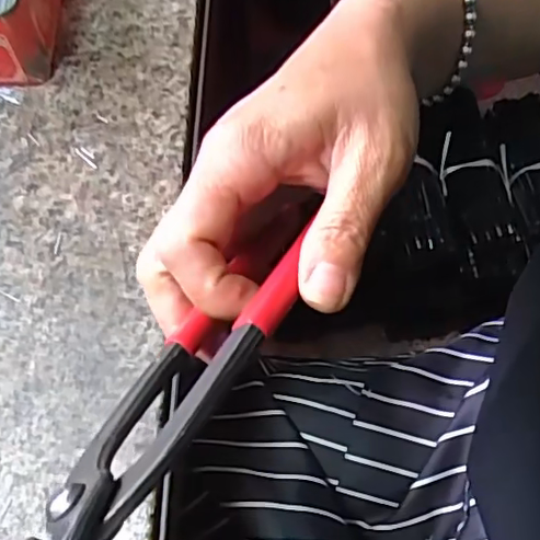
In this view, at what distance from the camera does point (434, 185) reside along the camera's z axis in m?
1.074

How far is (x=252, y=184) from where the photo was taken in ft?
0.684

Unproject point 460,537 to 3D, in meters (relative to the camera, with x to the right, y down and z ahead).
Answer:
(0.115, 0.161, 0.353)

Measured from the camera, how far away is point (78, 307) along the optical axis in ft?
1.102

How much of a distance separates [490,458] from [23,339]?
248 millimetres

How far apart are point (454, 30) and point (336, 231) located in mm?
124

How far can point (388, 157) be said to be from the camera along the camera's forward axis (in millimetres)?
207

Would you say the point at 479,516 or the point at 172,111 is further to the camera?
the point at 172,111

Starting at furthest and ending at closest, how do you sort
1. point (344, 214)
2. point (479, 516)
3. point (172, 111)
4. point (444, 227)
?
point (444, 227)
point (172, 111)
point (479, 516)
point (344, 214)

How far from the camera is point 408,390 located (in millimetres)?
441

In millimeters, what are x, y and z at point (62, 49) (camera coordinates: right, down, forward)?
(-121, -126, 417)

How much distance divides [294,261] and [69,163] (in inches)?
8.58

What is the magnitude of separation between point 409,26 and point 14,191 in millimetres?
233

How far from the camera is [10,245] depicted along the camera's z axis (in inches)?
13.94

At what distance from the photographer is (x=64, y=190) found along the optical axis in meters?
0.370

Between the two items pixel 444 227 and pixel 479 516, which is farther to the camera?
pixel 444 227

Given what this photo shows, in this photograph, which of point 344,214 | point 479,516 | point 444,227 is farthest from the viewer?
point 444,227

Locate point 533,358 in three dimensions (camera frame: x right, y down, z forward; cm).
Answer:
(12.9, 4.4, 29.6)

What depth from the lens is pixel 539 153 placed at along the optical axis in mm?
1090

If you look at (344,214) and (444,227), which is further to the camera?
(444,227)

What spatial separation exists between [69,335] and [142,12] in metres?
0.218

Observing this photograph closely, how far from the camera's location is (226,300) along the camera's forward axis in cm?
20.1

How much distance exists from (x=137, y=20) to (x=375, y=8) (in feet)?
0.759
